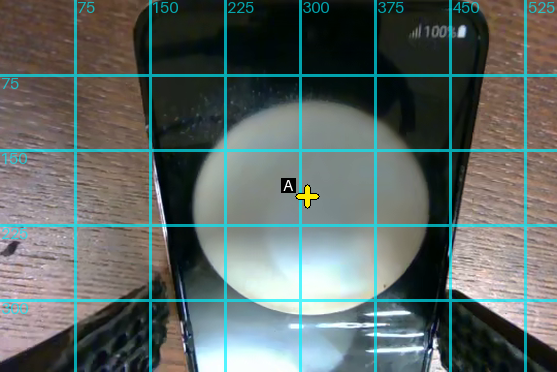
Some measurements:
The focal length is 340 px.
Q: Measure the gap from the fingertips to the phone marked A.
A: 3.5 cm
